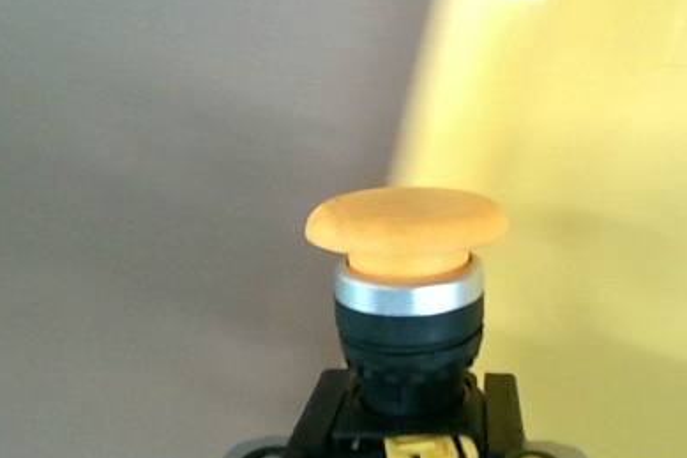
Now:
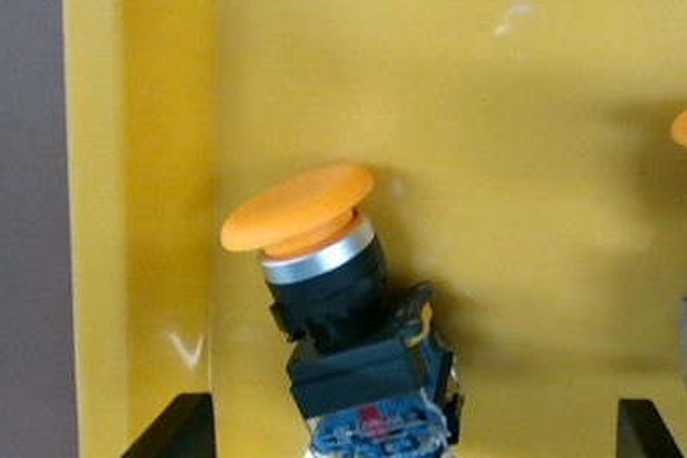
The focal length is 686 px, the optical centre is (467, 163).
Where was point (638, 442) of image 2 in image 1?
on the gripper
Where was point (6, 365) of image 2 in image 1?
[247, 385]
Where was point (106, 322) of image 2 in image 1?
hidden
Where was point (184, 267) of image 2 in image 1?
hidden
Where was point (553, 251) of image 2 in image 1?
out of view
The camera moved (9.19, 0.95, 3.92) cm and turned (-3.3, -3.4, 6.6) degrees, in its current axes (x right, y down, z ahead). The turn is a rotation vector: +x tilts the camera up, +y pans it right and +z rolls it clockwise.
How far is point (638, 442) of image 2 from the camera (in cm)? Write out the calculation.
Same point in image 1: it moves with the camera, so can't triangulate
Depth by eye ≈ 12.8 cm
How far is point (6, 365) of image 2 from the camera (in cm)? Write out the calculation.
Same point in image 1: (247, 385)
Lens distortion: small
With the camera's turn undone = (247, 385) rotated by (3.3, 3.4, -6.6) degrees = (318, 360)
Disparity in x = 318 − 6 = 312 px
Pixels from centre = 318 − 467 = -149 px
Depth = (focal length × move right − pixels from centre × move ahead) ÷ disparity = (686 × 9.19 − (-149) × 3.92) ÷ 312 = (6304.34 − (-584.08)) ÷ 312 = 6888.42 ÷ 312 = 22.1 cm
